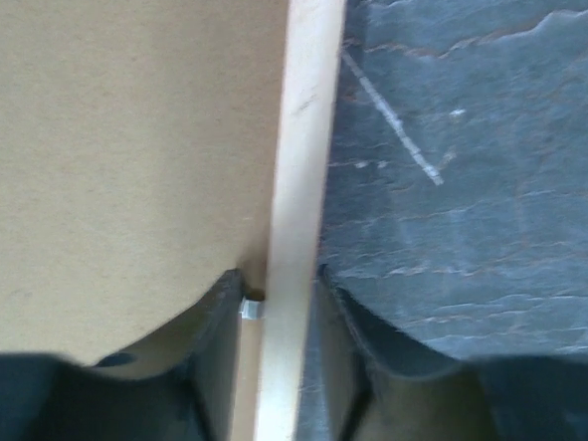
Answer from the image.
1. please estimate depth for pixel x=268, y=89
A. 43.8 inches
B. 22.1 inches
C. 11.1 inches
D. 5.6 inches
D
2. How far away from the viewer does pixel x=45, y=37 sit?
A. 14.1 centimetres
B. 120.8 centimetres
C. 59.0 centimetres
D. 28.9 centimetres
A
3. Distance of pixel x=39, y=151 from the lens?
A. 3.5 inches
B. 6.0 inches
B
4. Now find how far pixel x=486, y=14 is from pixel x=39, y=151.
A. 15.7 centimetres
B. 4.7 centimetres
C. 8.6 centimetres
A
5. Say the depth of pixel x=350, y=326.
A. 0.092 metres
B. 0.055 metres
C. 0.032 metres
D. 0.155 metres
A
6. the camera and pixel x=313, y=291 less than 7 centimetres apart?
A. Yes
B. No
B
